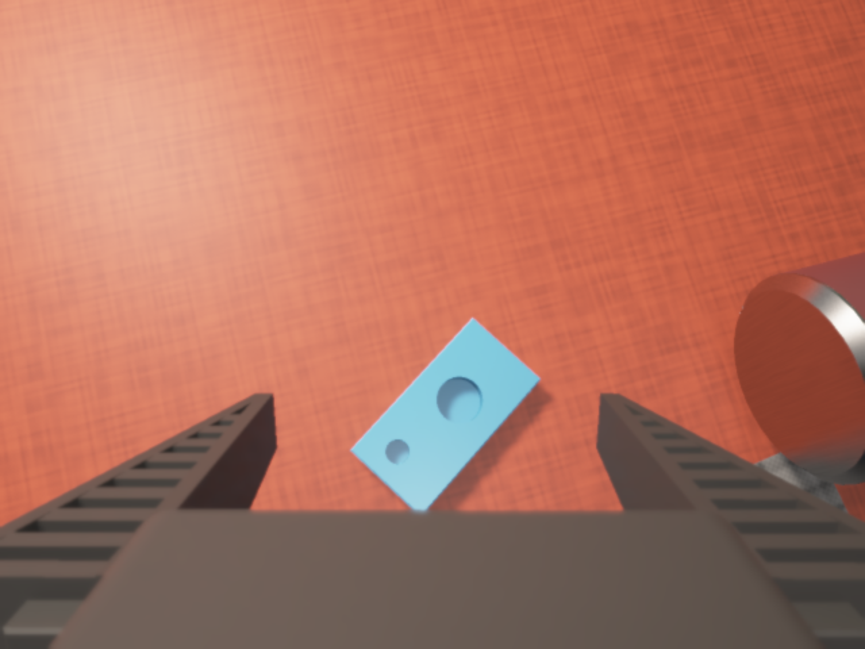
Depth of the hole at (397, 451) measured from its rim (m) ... 0.006 m
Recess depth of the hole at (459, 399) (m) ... 0.007 m
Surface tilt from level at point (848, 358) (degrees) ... 89 deg
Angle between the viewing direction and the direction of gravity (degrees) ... 12 deg
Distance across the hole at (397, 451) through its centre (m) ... 0.008 m
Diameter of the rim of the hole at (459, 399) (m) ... 0.016 m
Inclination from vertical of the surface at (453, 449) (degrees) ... 90 deg
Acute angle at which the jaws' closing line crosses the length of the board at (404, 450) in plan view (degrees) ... 48 deg
